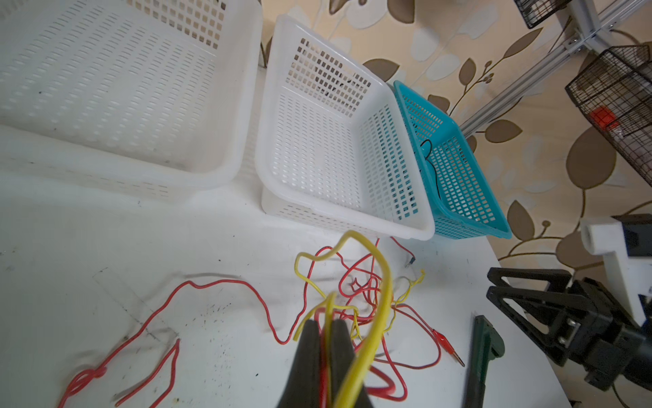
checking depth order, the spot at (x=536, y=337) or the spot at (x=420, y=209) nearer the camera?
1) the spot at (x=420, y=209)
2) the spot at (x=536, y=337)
2
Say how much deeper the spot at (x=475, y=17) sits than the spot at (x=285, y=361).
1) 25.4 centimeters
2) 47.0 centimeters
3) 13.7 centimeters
1
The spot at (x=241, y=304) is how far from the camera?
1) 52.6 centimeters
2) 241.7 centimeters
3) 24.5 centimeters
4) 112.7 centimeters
3
